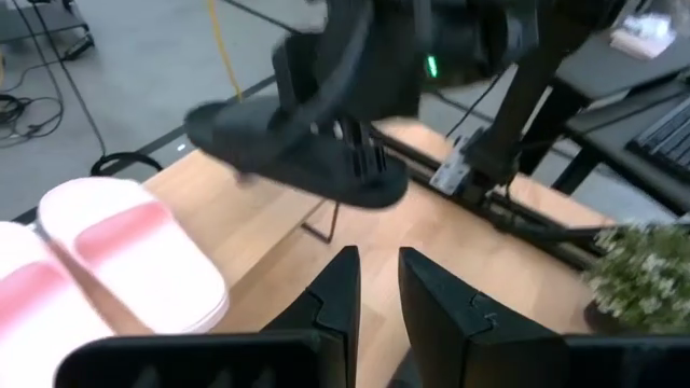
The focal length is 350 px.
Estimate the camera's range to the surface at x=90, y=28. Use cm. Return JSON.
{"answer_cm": 253.9}
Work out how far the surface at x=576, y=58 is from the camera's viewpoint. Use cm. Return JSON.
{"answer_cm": 91.9}
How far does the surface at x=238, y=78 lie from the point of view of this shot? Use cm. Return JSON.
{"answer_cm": 235.1}
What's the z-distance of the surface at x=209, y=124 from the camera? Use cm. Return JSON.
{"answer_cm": 34.8}
